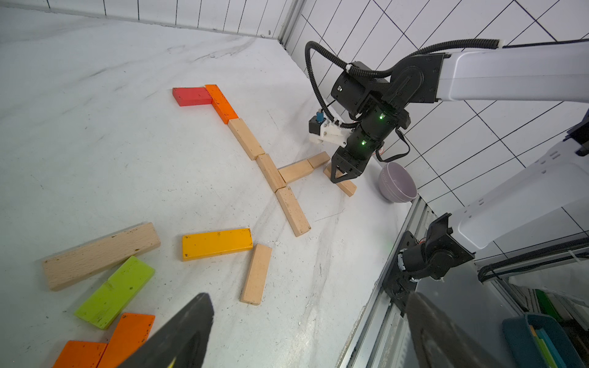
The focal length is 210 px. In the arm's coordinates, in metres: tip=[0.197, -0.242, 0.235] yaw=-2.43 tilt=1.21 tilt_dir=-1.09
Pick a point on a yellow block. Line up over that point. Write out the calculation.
Yellow block: at (216, 244)
Where the gripper would land: (208, 338)
Offset right in the image ≈ -0.020 m (measured parallel to the ground, though from here the point appears right of the landing spot)
Offset up in the image ≈ 0.098 m
Image right, in the arm's axes = (cos(yaw), sin(yaw)) = (cos(-2.43), sin(-2.43)) = (-0.757, -0.653)
Image up, in the arm's axes = (-sin(yaw), cos(yaw)) = (0.653, -0.757)
Move = offset right × image right + offset up × image up = -0.020 × (-0.757, -0.653) + 0.098 × (0.653, -0.757) = (0.079, -0.061) m
Target = tip + move = (0.197, -0.242) + (0.079, -0.061) = (0.276, -0.303) m
Distance to move = √(0.079² + (-0.061)²) = 0.100 m
Lined up already (within 0.02 m)? 0.100 ≥ 0.02, so no
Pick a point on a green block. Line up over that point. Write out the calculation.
Green block: at (116, 291)
Where the gripper would land: (208, 338)
Offset right in the image ≈ -0.103 m
Offset up in the image ≈ 0.033 m
Image right, in the arm's axes = (cos(yaw), sin(yaw)) = (cos(-2.43), sin(-2.43)) = (-0.757, -0.653)
Image up, in the arm's axes = (-sin(yaw), cos(yaw)) = (0.653, -0.757)
Move = offset right × image right + offset up × image up = -0.103 × (-0.757, -0.653) + 0.033 × (0.653, -0.757) = (0.100, 0.042) m
Target = tip + move = (0.197, -0.242) + (0.100, 0.042) = (0.297, -0.200) m
Distance to move = √(0.100² + 0.042²) = 0.108 m
Lined up already (within 0.02 m)? 0.108 ≥ 0.02, so no
